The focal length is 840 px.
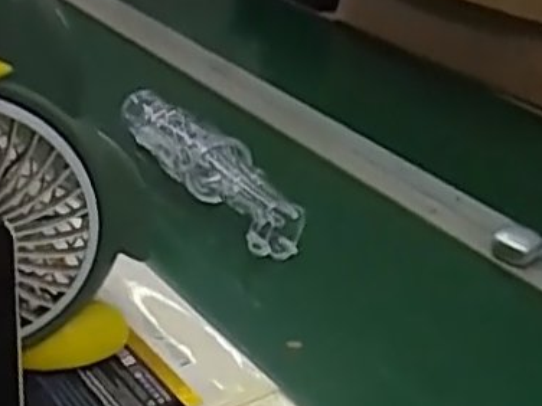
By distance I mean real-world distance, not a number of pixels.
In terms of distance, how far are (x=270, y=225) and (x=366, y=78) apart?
0.894 metres

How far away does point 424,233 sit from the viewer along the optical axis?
0.865m

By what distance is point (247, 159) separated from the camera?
2.845ft

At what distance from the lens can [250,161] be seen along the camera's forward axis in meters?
0.870

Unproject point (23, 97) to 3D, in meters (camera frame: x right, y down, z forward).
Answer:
(-0.157, -0.067, 0.531)

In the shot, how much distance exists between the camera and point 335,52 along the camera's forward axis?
160.1 cm

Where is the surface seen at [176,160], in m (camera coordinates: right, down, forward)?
(-0.094, -0.041, 0.828)

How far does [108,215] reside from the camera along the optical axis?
0.580 metres

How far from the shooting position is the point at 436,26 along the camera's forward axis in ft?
4.553

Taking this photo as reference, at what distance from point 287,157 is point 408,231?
0.167m

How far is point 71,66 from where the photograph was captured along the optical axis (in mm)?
686

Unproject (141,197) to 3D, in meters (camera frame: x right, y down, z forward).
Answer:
(-0.090, -0.003, 0.581)

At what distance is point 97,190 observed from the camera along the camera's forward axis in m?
0.571

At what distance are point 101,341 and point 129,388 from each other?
0.040 meters

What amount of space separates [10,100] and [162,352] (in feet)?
0.747

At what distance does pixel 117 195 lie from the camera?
576mm

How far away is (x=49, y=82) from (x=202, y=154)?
0.198 metres
